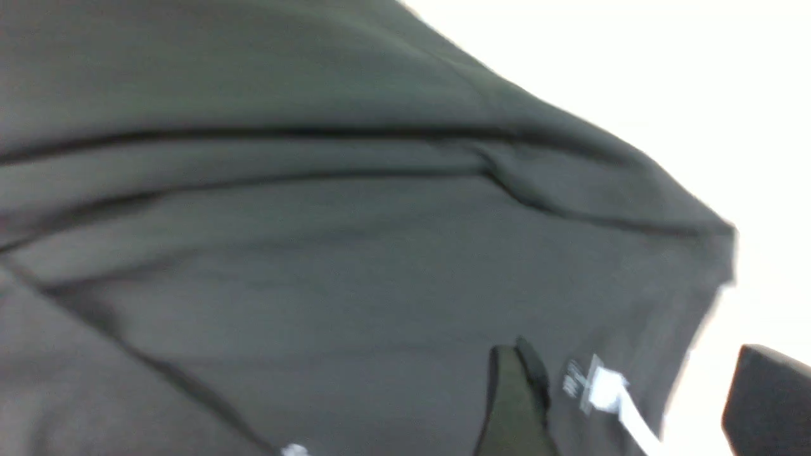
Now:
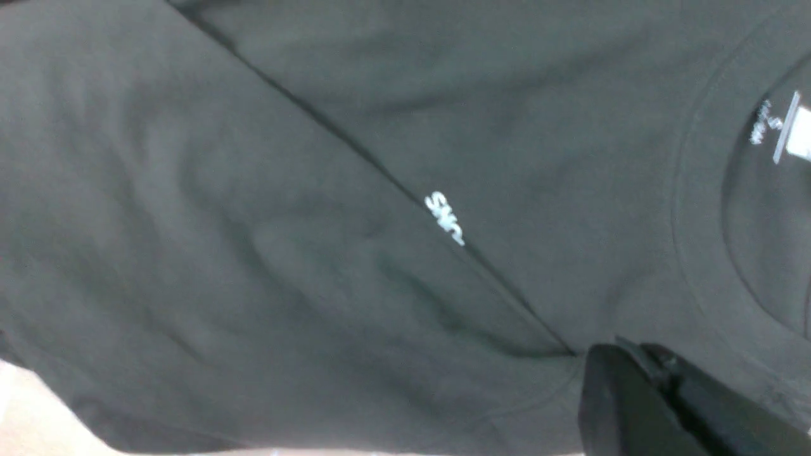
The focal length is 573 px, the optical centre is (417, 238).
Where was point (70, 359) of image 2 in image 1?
out of view
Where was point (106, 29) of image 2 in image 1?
out of view
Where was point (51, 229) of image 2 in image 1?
out of view
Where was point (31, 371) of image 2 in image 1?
out of view
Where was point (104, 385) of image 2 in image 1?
out of view
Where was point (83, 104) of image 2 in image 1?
out of view
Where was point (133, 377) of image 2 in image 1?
out of view
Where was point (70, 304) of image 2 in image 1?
out of view
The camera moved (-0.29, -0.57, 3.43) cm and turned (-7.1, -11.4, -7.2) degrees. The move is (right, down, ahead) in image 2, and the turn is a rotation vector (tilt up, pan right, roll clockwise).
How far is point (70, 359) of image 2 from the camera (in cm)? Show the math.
Same point in image 1: out of view, so can't triangulate
Depth ~ 29.2 cm
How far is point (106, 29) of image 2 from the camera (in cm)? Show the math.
Same point in image 1: out of view, so can't triangulate
Depth ~ 27.6 cm
